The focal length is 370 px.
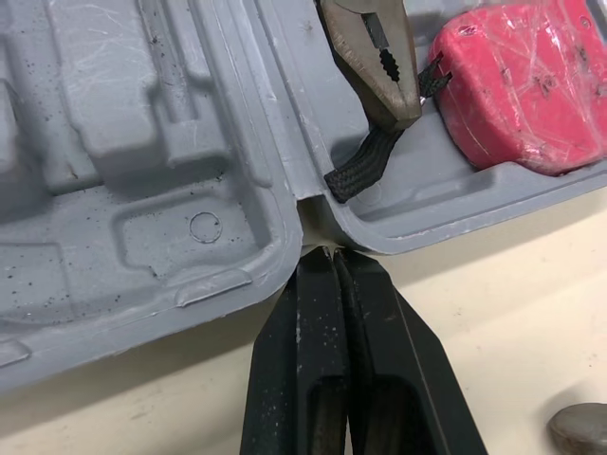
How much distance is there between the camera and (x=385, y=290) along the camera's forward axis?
7.8 cm

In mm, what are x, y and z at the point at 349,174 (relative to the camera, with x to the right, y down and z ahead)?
(11, -13, 90)

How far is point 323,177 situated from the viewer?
0.291ft

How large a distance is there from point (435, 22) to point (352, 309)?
0.329 feet

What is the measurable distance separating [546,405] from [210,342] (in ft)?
0.328

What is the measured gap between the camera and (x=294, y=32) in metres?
0.100

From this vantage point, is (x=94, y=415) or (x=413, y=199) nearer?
(x=94, y=415)

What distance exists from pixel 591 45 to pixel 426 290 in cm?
10.0

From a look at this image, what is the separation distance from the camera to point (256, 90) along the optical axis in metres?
0.092

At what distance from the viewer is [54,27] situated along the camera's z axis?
0.283ft

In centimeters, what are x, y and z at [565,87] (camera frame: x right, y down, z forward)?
(8.1, -4.4, 11.4)

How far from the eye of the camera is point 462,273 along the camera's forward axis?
11.3 centimetres

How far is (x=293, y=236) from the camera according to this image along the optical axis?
8.4cm

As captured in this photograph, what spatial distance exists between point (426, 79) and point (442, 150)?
0.075 ft

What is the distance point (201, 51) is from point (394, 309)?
0.077 m

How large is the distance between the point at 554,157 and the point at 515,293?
0.042 m

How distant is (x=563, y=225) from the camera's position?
126mm

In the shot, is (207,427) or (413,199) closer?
(207,427)

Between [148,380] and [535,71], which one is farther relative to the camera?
[535,71]

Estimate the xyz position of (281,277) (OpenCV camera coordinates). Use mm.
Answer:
(-5, 10, 81)

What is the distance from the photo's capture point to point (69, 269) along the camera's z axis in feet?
0.272
